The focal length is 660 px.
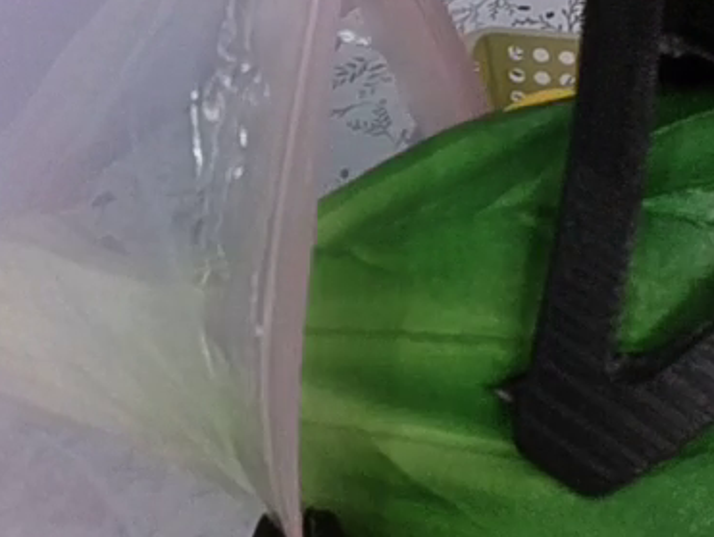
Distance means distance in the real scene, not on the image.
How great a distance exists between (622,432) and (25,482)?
35.4 centimetres

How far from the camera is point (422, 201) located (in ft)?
0.308

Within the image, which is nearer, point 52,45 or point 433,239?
point 433,239

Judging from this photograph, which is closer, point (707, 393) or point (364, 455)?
point (707, 393)

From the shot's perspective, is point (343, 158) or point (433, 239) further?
point (343, 158)

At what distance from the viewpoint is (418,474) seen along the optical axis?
8.4 cm

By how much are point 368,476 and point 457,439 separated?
0.014 metres

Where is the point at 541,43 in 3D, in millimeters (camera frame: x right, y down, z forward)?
(102, -120, 334)

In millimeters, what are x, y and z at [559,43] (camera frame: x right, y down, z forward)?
(111, -119, 329)

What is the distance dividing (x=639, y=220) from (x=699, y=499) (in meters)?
0.035

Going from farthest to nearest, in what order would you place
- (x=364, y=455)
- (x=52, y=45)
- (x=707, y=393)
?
(x=52, y=45) → (x=364, y=455) → (x=707, y=393)

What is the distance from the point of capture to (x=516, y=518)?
0.255 ft

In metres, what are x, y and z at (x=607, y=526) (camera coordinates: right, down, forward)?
(0.031, 0.032, 0.074)

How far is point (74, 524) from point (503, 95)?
1.124 ft

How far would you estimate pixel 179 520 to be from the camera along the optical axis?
30.8 centimetres

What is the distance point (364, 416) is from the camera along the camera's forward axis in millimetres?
89

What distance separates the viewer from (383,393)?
0.089 meters

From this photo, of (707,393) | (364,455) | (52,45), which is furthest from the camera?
(52,45)

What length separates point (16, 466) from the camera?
1.099ft

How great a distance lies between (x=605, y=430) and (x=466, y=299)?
2.5 centimetres

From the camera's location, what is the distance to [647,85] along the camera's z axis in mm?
68

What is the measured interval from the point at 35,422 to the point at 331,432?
1.060ft

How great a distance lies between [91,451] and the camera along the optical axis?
34.1cm
